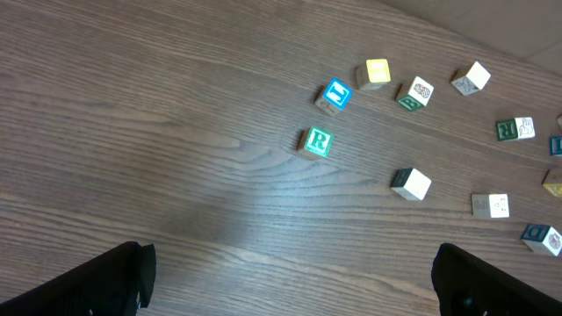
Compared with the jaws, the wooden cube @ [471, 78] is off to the right.
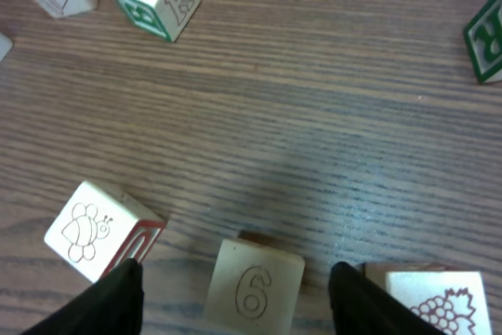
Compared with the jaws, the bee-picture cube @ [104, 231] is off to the left.
